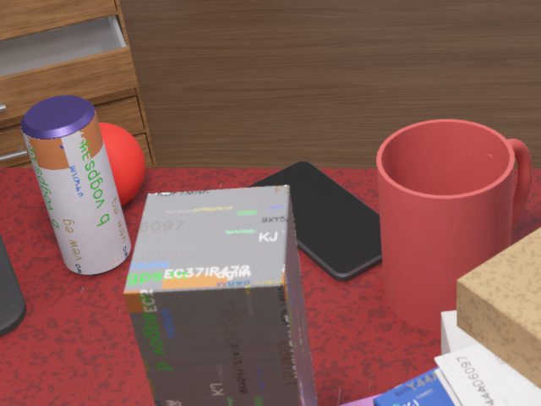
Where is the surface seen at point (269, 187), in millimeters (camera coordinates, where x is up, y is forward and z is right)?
(8, 480, -1)

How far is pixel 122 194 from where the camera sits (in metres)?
0.778

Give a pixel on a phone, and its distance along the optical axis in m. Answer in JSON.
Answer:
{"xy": [330, 222], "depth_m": 0.748}

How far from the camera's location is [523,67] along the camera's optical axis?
2.256 meters

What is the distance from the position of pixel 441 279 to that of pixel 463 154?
92 millimetres

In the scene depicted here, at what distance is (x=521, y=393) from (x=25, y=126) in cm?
39.8

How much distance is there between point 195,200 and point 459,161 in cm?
25.1

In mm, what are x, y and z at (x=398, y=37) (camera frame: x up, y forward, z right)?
(415, 2435, 322)

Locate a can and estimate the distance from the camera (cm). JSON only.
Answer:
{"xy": [77, 183], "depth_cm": 68.5}

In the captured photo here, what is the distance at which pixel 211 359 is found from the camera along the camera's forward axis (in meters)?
0.455

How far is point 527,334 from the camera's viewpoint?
409 millimetres

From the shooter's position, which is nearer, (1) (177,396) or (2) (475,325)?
(2) (475,325)

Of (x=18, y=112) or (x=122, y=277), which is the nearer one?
(x=122, y=277)

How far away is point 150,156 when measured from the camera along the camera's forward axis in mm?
2075

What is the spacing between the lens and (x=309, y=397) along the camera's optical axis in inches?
20.75

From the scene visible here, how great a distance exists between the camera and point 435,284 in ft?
2.062

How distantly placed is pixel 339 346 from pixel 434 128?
6.30 inches

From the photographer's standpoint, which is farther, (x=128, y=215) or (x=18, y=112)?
(x=18, y=112)

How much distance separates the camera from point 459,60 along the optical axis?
2314mm
